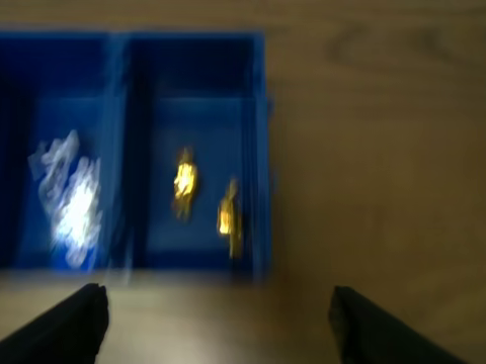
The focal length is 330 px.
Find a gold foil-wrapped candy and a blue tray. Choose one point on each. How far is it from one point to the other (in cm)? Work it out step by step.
Gold foil-wrapped candy: at (185, 183), depth ≈ 28.1 cm
Blue tray: at (156, 92), depth ≈ 28.9 cm
Difference across the image ≈ 8.4 cm
Depth difference = 28.9 − 28.1 = 0.8 cm
Straight-line distance = √(difference across the image² + depth difference²) = √(8.4² + 0.8²) = 8.4 cm
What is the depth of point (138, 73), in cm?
24.7
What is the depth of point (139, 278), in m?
0.27
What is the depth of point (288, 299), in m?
0.27
